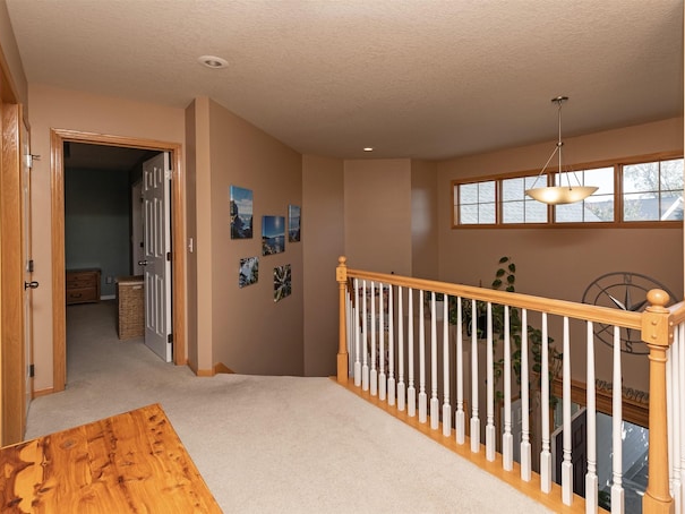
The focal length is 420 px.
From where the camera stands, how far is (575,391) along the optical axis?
4783 millimetres

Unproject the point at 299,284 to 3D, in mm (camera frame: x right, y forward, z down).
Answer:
(-595, 5804, 381)

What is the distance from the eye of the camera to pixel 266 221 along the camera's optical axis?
468 centimetres

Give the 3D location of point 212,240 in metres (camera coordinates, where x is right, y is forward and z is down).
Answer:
(-1.12, 3.60, -0.14)

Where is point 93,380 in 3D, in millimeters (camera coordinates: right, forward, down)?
(-2057, 3452, 1023)

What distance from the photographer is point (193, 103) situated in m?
3.60

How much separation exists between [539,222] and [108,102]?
5.01 meters

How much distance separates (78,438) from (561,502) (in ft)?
6.54

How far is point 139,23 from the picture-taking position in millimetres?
2269

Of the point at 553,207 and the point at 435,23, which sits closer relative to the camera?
the point at 435,23

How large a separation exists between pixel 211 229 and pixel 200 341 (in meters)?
0.96

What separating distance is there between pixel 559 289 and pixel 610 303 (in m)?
0.58

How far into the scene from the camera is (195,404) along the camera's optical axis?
296 cm

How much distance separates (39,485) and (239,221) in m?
3.02

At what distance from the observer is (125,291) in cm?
476

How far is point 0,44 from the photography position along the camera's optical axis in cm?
188

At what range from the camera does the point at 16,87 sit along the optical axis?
2.40 m

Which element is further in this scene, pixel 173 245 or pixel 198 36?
pixel 173 245

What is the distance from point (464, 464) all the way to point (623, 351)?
10.8 feet

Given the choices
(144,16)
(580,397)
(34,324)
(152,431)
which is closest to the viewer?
(152,431)

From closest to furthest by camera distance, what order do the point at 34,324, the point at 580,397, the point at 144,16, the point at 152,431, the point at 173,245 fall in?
the point at 152,431, the point at 144,16, the point at 34,324, the point at 173,245, the point at 580,397

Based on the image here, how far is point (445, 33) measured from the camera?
2425 millimetres

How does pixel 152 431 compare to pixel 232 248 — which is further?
pixel 232 248
